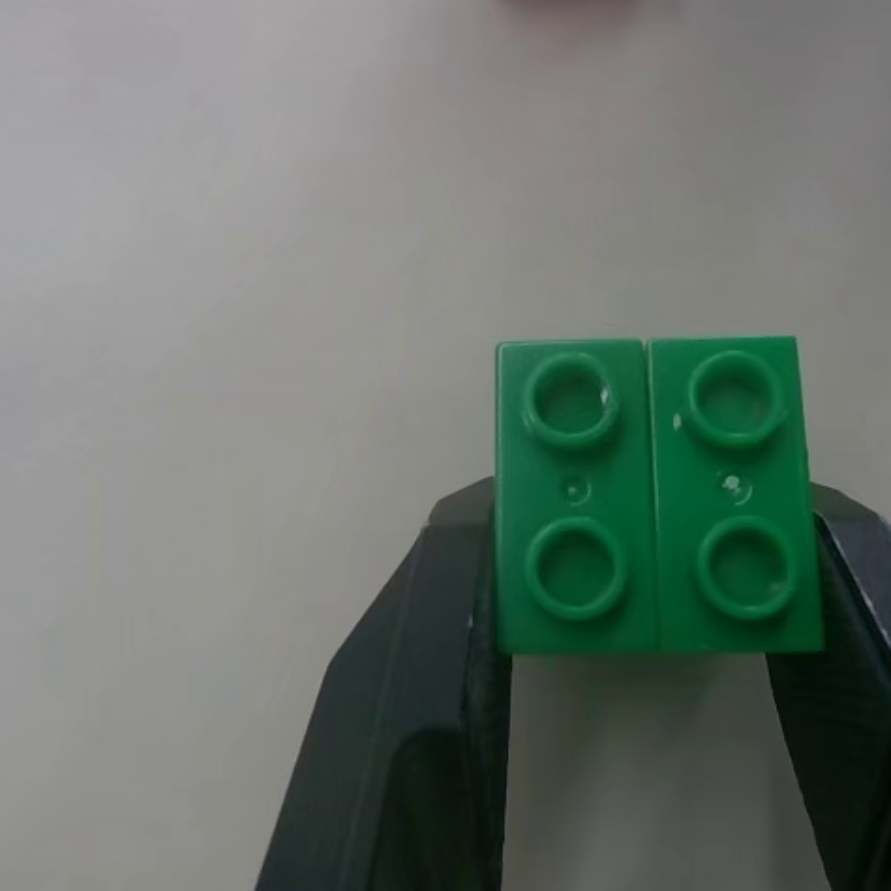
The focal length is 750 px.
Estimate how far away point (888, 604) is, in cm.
6.8
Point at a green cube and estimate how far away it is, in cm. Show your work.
Pixel: (574, 535)
Endpoints: (567, 342), (578, 652)
Size in pixels = sqrt((578 - 567)^2 + (652 - 342)^2) = 310 px
Actual size ≈ 3.3 cm
Distance from the camera = focal length * actual size / size in pixels = 750 * 3.3 / 310 = 8.0 cm
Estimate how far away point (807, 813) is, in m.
0.086
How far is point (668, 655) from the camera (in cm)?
9.3
